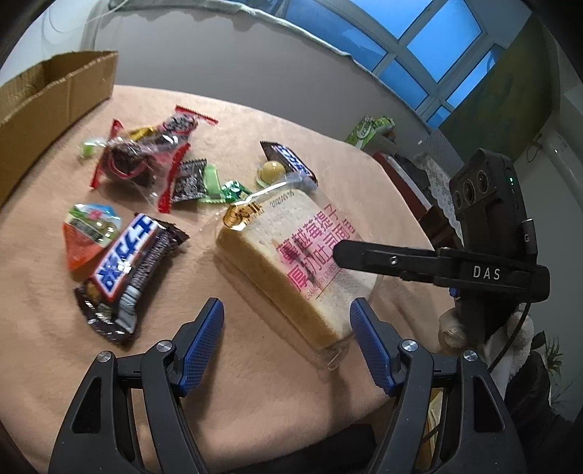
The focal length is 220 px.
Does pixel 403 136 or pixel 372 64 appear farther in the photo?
pixel 372 64

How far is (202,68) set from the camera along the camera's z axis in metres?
0.50

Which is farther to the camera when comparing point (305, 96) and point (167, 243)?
point (305, 96)

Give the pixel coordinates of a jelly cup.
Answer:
(87, 233)

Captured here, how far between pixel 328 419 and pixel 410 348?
0.293ft

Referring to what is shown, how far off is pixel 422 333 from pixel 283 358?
0.610 feet

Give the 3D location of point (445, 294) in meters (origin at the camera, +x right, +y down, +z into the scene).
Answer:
(0.264, 0.086, 0.299)

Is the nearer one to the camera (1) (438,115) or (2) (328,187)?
(2) (328,187)

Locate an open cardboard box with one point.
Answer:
(47, 102)

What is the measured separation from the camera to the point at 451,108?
1377 millimetres

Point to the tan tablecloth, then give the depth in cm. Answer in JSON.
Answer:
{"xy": [233, 365], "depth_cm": 11.1}

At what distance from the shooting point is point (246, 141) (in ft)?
0.81

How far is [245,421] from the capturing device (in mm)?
93

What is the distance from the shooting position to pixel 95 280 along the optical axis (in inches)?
3.04

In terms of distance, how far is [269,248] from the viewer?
131 mm

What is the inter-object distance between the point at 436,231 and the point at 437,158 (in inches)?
18.08

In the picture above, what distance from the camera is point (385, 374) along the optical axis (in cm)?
6.8

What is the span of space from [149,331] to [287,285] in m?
0.08

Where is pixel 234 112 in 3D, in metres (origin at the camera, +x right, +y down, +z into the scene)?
(-0.075, -0.189, 0.281)

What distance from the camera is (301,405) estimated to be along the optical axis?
114 mm
